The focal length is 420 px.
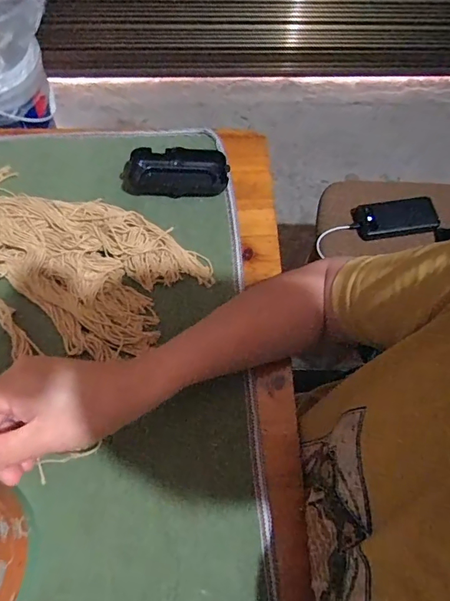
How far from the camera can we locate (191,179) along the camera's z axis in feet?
1.619

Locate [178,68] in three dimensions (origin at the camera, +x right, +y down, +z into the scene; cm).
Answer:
(-17.2, -86.2, 154.8)

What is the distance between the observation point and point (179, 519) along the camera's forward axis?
353mm

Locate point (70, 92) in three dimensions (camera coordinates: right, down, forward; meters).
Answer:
(-0.553, -0.741, 1.487)

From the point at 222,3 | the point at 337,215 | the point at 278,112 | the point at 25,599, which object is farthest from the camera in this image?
the point at 278,112

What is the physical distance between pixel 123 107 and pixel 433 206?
1160mm

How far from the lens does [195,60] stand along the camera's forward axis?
152.6cm

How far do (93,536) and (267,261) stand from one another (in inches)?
12.27

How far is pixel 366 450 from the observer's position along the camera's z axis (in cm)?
27.6

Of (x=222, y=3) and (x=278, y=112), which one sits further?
(x=278, y=112)

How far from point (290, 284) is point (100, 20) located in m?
1.457

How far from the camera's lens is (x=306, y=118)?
1.515 m

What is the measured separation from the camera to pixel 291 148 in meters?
1.481

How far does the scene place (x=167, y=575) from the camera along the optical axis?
338 millimetres

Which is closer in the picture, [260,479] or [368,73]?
[260,479]

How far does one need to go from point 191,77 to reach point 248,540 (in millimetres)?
1576

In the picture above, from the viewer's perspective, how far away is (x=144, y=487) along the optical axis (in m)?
0.363

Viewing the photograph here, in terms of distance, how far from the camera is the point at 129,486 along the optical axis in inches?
14.29

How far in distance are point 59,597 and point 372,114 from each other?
165.5cm

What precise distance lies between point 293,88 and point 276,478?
5.043 ft

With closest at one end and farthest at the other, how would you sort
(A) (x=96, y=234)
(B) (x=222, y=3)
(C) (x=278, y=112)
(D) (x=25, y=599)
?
1. (D) (x=25, y=599)
2. (A) (x=96, y=234)
3. (B) (x=222, y=3)
4. (C) (x=278, y=112)

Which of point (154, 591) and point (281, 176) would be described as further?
point (281, 176)

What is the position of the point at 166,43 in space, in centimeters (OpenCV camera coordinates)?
(-20.8, -91.0, 147.3)
